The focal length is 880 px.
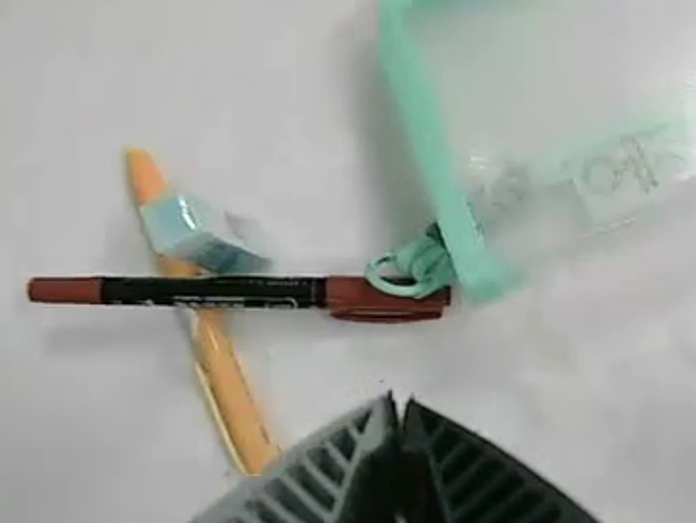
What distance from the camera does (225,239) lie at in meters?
0.29

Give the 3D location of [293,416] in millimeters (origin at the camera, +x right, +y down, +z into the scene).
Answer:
(-19, 54, 312)

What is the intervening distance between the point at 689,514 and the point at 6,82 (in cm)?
30.5

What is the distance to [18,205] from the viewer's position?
1.188 feet

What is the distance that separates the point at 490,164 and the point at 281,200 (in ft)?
0.26

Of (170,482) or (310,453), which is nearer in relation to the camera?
(310,453)

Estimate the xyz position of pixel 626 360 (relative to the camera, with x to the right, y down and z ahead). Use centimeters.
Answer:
(9.0, 3.2, 27.8)

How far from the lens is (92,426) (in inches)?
13.22

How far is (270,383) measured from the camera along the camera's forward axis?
0.32 m

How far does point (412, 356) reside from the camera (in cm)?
30.1

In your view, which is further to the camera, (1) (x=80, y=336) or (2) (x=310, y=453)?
(1) (x=80, y=336)

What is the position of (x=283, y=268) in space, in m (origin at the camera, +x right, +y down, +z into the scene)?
(-0.023, 0.002, 0.323)

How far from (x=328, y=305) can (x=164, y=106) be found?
0.11m

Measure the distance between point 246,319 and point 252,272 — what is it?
0.02m

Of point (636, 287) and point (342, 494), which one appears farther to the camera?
point (636, 287)

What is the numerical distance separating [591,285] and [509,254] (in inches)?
1.17

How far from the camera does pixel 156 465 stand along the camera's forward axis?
325mm

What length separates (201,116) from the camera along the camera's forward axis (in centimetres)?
34.4

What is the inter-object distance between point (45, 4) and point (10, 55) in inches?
0.98

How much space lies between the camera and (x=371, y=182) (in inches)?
12.48

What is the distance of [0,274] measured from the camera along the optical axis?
35.9cm
